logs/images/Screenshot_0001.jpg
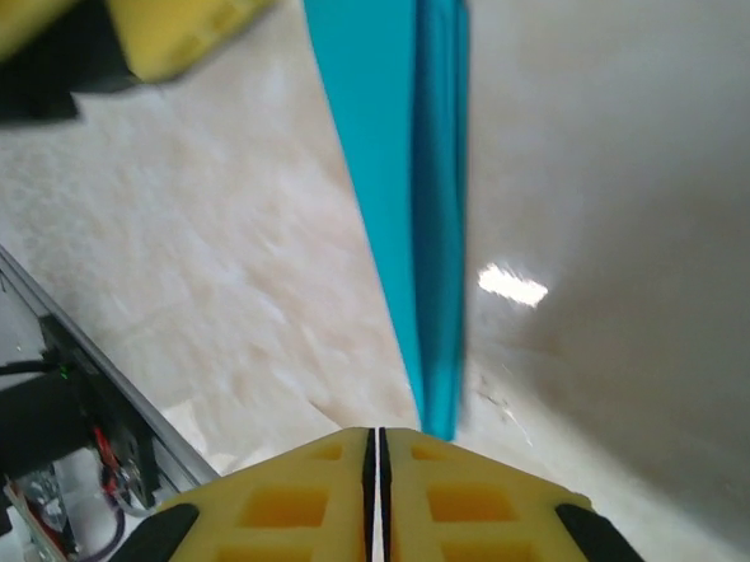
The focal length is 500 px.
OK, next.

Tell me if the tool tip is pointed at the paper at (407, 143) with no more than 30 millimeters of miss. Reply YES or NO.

NO

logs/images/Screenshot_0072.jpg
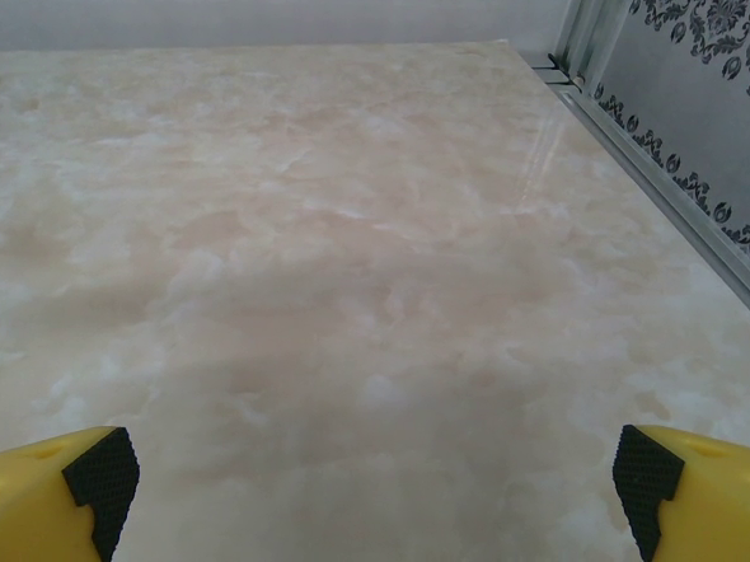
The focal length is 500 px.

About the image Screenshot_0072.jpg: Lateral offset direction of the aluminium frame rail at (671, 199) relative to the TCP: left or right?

right

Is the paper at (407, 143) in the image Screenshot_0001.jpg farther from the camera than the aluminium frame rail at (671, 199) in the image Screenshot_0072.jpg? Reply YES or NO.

NO

